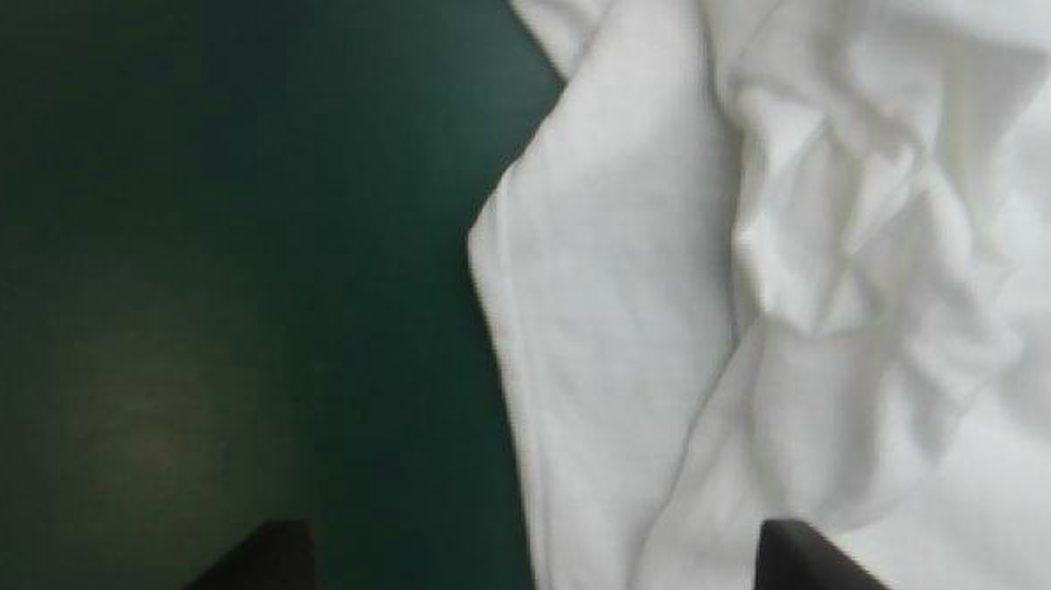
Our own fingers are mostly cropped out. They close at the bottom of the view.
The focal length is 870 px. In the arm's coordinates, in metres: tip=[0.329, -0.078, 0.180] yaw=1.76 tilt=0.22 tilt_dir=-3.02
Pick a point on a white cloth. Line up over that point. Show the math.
White cloth: pixel (790, 271)
Spot straight below the gripper: (532, 426)
Error right in the picture ≈ 0.058 m
Error up in the picture ≈ 0.038 m
Picture right, in the arm's axes = (cos(yaw), sin(yaw)) = (cos(1.76), sin(1.76)) = (-0.188, 0.982)
Picture up, in the arm's axes = (-sin(yaw), cos(yaw)) = (-0.982, -0.188)
Move = error right * picture right + error up * picture up = 0.058 * (-0.188, 0.982) + 0.038 * (-0.982, -0.188) = (-0.048, 0.050) m
Goal = tip + move = (0.329, -0.078) + (-0.048, 0.050) = (0.281, -0.028) m
Length of the move = sqrt((-0.048)^2 + 0.050^2) = 0.069 m
Lined up to begin with (within 0.02 m)? 0.069 >= 0.02, so no
